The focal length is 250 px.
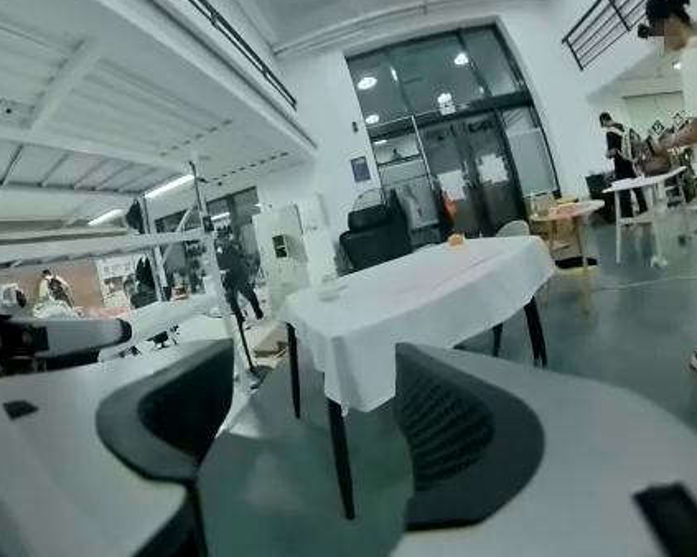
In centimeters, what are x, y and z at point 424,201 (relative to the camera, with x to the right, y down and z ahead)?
(152.0, -145.7, 466.9)

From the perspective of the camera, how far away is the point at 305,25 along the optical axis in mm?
3430

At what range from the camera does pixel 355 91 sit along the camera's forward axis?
4.107m

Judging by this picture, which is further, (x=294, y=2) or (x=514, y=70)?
(x=514, y=70)

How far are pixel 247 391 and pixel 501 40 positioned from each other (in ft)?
24.952

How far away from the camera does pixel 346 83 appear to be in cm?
407.4

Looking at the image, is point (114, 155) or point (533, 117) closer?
point (114, 155)

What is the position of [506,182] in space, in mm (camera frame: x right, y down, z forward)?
(3291, -1804, 4449)

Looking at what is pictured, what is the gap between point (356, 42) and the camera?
3.736 meters

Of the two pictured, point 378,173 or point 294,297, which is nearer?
point 294,297

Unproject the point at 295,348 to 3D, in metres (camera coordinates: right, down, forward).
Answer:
(-0.272, 0.378, 1.313)

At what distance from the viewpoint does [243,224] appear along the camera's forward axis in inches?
210.46

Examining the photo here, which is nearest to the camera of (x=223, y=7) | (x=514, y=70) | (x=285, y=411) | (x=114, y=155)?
(x=114, y=155)

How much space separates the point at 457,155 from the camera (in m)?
4.463

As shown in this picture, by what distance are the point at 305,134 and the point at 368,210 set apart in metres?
2.852

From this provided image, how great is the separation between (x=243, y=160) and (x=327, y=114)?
198.2 cm

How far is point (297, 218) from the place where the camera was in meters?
4.460

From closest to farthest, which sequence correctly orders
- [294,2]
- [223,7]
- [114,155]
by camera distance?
[114,155], [223,7], [294,2]

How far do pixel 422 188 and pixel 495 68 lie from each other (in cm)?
334.5

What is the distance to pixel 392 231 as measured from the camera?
1.924 metres

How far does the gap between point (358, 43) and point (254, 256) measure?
17.374ft

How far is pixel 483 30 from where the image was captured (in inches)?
143.33

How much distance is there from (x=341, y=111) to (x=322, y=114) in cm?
41.9
